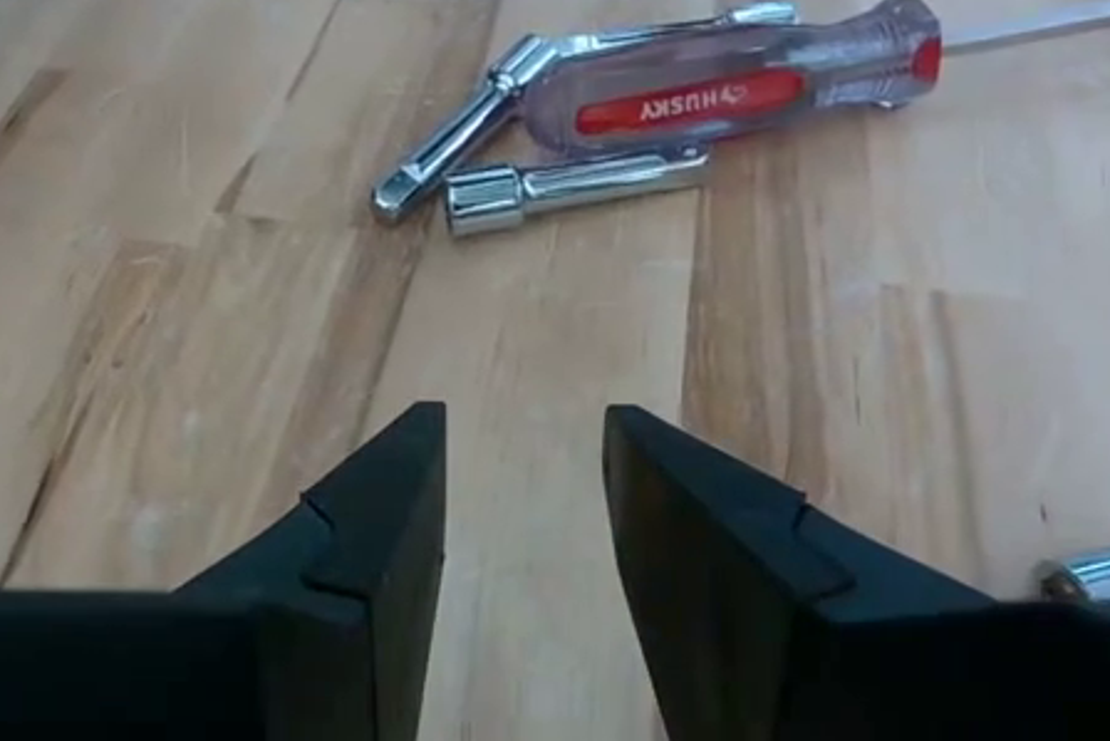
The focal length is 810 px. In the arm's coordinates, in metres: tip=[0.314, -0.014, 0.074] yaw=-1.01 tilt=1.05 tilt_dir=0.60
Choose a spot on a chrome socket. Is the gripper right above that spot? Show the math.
Chrome socket: pixel (581, 194)
Where the gripper would land: (530, 609)
Offset right in the picture ≈ 0.021 m
Offset up in the picture ≈ 0.100 m
Picture right, in the arm's axes = (cos(yaw), sin(yaw)) = (cos(-1.01), sin(-1.01)) = (0.532, -0.847)
Picture up, in the arm's axes = (-sin(yaw), cos(yaw)) = (0.847, 0.532)
Move = offset right * picture right + offset up * picture up = 0.021 * (0.532, -0.847) + 0.100 * (0.847, 0.532) = (0.096, 0.035) m
New position = tip + move = (0.314, -0.014) + (0.096, 0.035) = (0.410, 0.021) m
Distance to move = sqrt(0.096^2 + 0.035^2) = 0.102 m
Lined up (within 0.02 m)? 0.102 >= 0.02, so no
